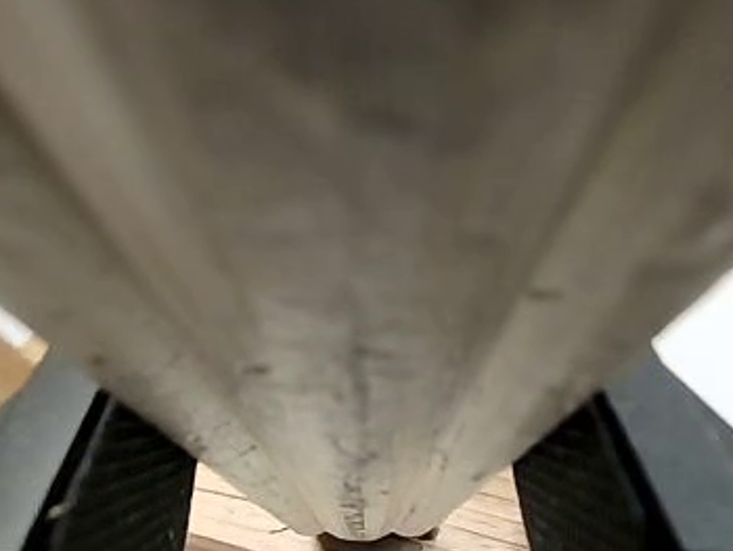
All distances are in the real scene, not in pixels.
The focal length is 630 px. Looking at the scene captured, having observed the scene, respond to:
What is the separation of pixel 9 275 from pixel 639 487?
0.190 feet

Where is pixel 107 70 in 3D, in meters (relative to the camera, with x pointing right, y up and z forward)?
(-0.016, 0.012, 0.037)

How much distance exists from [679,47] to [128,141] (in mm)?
34

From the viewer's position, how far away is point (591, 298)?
0.172 feet

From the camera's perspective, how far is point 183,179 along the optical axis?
0.137 feet

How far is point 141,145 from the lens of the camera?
0.040 m

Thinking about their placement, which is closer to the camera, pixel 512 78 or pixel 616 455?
pixel 512 78

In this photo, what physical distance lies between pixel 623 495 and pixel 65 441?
0.053 meters

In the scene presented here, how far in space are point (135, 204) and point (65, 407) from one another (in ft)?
0.103

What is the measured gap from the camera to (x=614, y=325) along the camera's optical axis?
56 mm

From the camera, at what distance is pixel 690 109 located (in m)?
0.040

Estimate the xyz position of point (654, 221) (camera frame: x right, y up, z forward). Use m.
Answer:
(0.020, 0.004, 0.046)

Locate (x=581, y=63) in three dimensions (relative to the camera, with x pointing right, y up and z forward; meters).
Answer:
(0.013, 0.012, 0.037)

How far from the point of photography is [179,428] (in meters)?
0.073

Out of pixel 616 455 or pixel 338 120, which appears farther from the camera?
pixel 616 455

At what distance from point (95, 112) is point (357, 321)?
0.027 meters

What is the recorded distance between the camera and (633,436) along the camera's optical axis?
6.4 cm

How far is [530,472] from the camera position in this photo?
81 millimetres

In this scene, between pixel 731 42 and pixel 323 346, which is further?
pixel 323 346

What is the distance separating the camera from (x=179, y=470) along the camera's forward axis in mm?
79

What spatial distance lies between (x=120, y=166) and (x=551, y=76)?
0.028 meters
